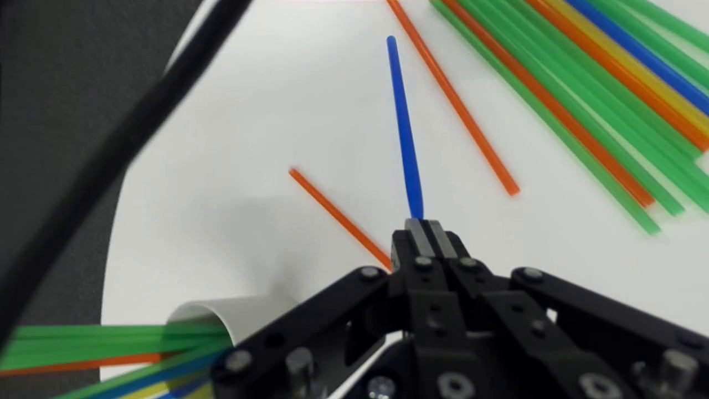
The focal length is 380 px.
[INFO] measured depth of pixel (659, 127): 25 centimetres
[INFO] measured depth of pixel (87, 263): 187 centimetres
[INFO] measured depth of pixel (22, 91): 227 centimetres
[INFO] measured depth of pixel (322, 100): 38 centimetres
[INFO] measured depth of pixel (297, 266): 38 centimetres
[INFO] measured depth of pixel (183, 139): 47 centimetres
